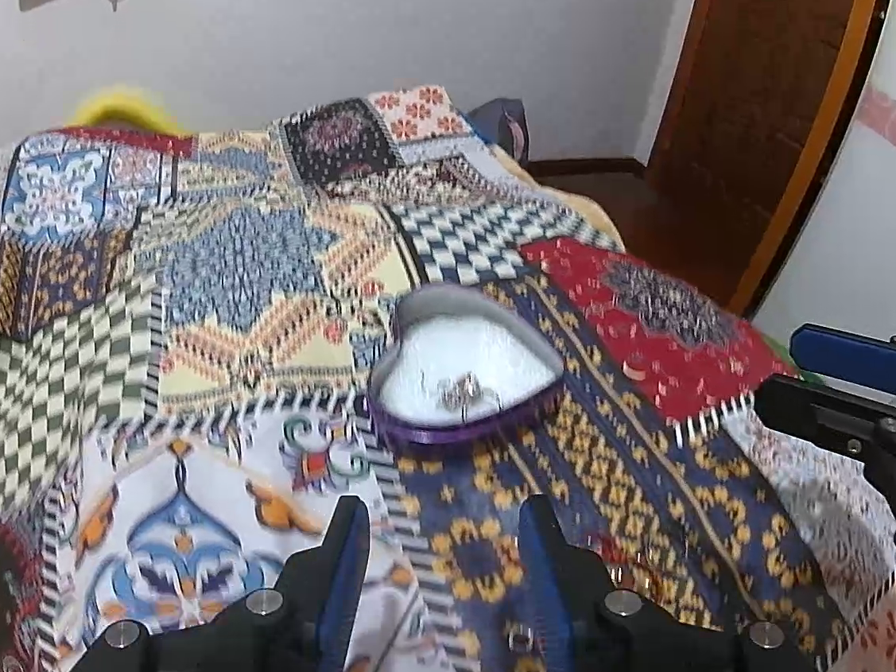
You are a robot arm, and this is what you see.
<question>Grasp planning: width of the purple heart-shaped jewelry box at (437, 299)? I need it in mm.</question>
<answer>Around 96 mm across.</answer>
<question>What's the range from the camera to the purple heart-shaped jewelry box at (437, 299)? I need it in mm.</question>
<answer>Roughly 279 mm from the viewpoint.</answer>
<question>What depth does the camera see the patchwork bedspread at (168, 332) at? I need it in mm.</question>
<answer>It's about 262 mm away.</answer>
